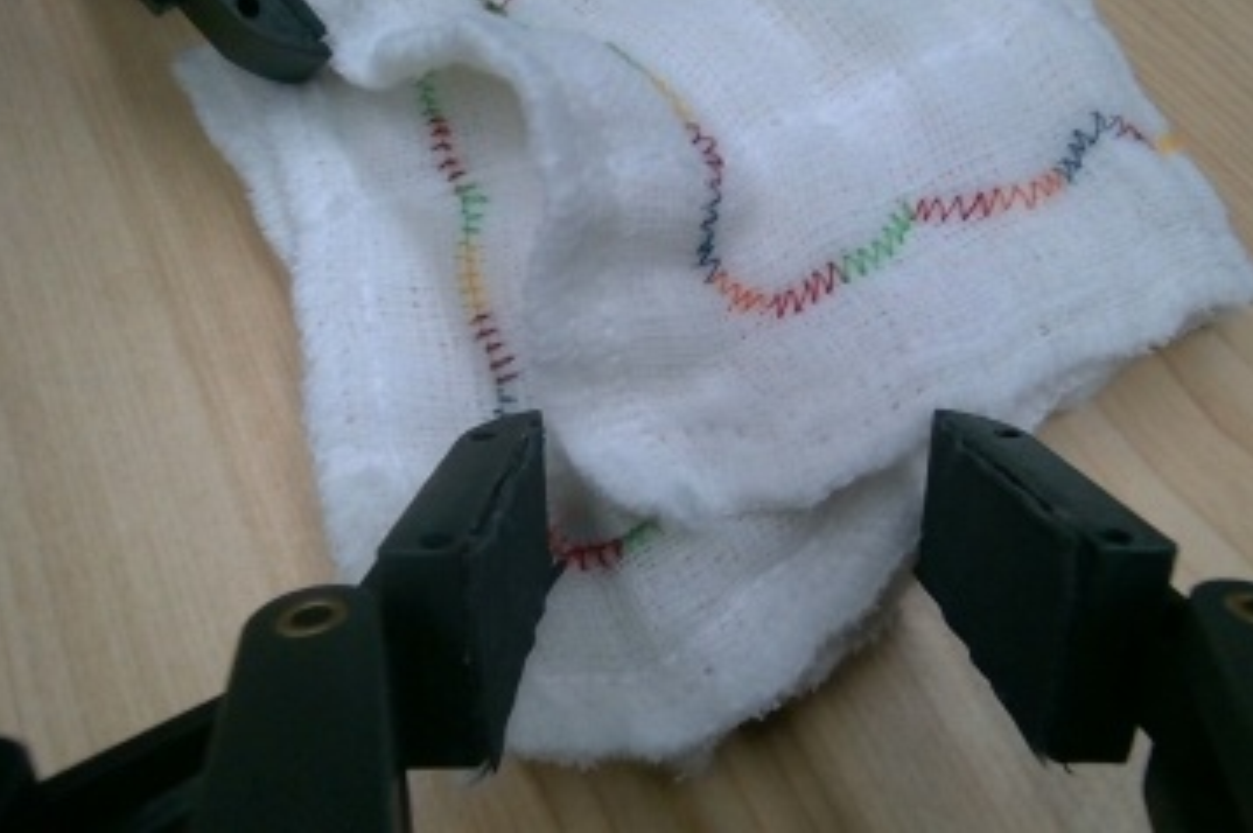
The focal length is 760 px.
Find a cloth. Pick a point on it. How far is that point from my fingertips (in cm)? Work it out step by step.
Where the fingertips would meet: pixel (730, 457), depth ≈ 11.2 cm
Cloth: pixel (736, 225), depth ≈ 11.5 cm
Ahead = object depth - fingertip depth = 11.5 - 11.2 = 0.3 cm
Right of the fingertips ≈ 0.1 cm
Down from the fingertips ≈ -3.5 cm
Straight-line distance = √(ahead² + right² + down²) = √(0.3² + 0.1² + (-3.5)²) = 3.5 cm
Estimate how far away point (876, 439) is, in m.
0.098
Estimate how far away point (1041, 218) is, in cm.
13.0
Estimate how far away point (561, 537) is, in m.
0.094
